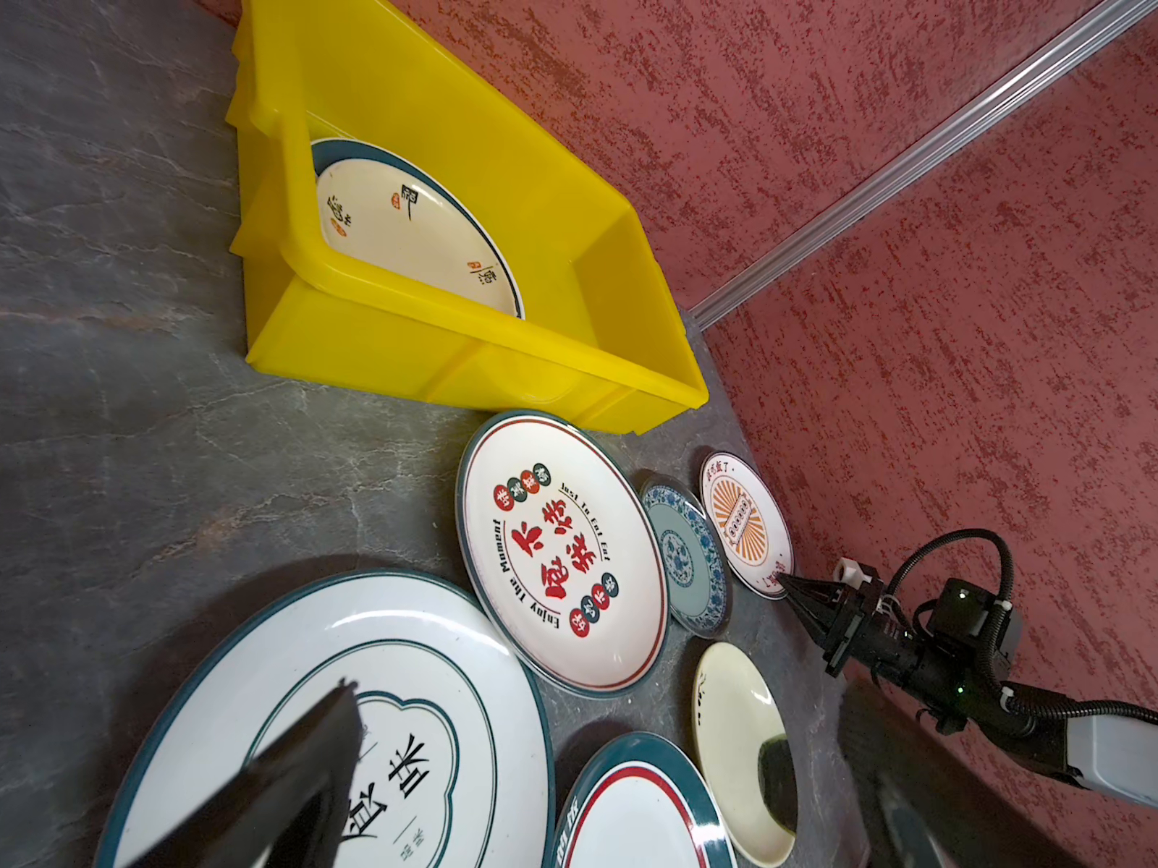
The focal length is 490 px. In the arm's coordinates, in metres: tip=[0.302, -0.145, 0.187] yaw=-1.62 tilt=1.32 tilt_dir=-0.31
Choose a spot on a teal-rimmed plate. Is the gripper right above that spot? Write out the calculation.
Teal-rimmed plate: pixel (690, 547)
Spot straight below the gripper: (255, 816)
Gap right in the image: about 0.320 m
Gap up in the image: about 0.237 m
Image right, in the arm's axes = (cos(yaw), sin(yaw)) = (cos(-1.62), sin(-1.62)) = (-0.049, -0.999)
Image up, in the arm's axes = (-sin(yaw), cos(yaw)) = (0.999, -0.049)
Move = gap right * image right + gap up * image up = 0.320 * (-0.049, -0.999) + 0.237 * (0.999, -0.049) = (0.221, -0.331) m
Target = tip + move = (0.302, -0.145) + (0.221, -0.331) = (0.523, -0.476) m
Length of the move = sqrt(0.221^2 + (-0.331)^2) = 0.398 m
Lined up (within 0.02 m)? 0.398 >= 0.02, so no
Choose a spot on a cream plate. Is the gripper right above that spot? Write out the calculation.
Cream plate: pixel (559, 550)
Spot straight below the gripper: (255, 816)
Gap right in the image: about 0.137 m
Gap up in the image: about 0.158 m
Image right, in the arm's axes = (cos(yaw), sin(yaw)) = (cos(-1.62), sin(-1.62)) = (-0.049, -0.999)
Image up, in the arm's axes = (-sin(yaw), cos(yaw)) = (0.999, -0.049)
Move = gap right * image right + gap up * image up = 0.137 * (-0.049, -0.999) + 0.158 * (0.999, -0.049) = (0.151, -0.145) m
Target = tip + move = (0.302, -0.145) + (0.151, -0.145) = (0.453, -0.290) m
Length of the move = sqrt(0.151^2 + (-0.145)^2) = 0.209 m
Lined up (within 0.02 m)? 0.209 >= 0.02, so no
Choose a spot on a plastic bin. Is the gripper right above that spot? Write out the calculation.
Plastic bin: pixel (342, 70)
Spot straight below the gripper: (255, 816)
Gap right in the image: about -0.131 m, ignoring height (the point only appears right of the landing spot because of the viewpoint)
Gap up in the image: about 0.379 m
Image right, in the arm's axes = (cos(yaw), sin(yaw)) = (cos(-1.62), sin(-1.62)) = (-0.049, -0.999)
Image up, in the arm's axes = (-sin(yaw), cos(yaw)) = (0.999, -0.049)
Move = gap right * image right + gap up * image up = -0.131 * (-0.049, -0.999) + 0.379 * (0.999, -0.049) = (0.385, 0.112) m
Target = tip + move = (0.302, -0.145) + (0.385, 0.112) = (0.687, -0.033) m
Length of the move = sqrt(0.385^2 + 0.112^2) = 0.401 m
Lined up (within 0.02 m)? 0.401 >= 0.02, so no
